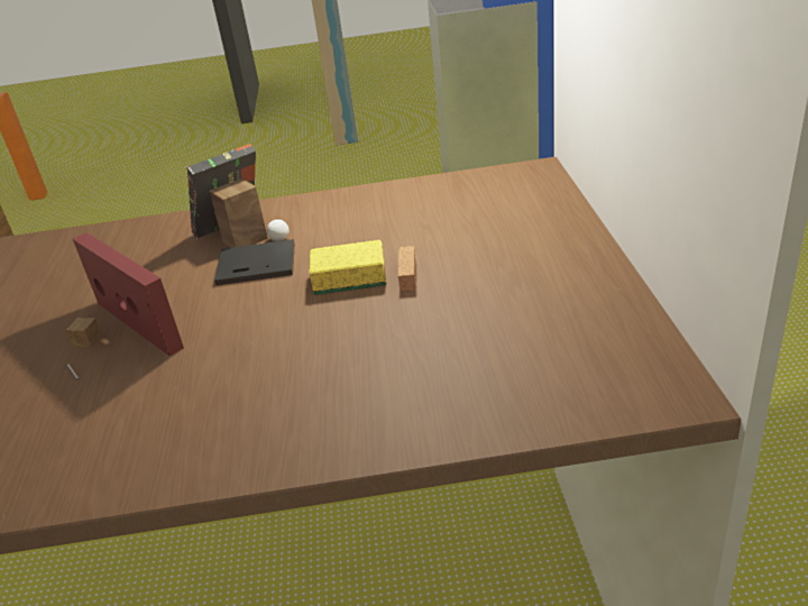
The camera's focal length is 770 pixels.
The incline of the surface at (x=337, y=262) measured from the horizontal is 1 degree.
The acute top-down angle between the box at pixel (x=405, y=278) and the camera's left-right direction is 89 degrees.
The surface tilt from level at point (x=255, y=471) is 0 degrees.
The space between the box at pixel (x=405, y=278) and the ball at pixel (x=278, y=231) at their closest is 204 mm.
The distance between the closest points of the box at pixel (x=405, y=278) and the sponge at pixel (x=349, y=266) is 19 mm.
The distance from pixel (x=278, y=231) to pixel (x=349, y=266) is 196 mm.
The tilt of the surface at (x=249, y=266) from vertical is 87 degrees.
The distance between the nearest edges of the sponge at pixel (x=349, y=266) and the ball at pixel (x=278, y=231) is 110 mm.
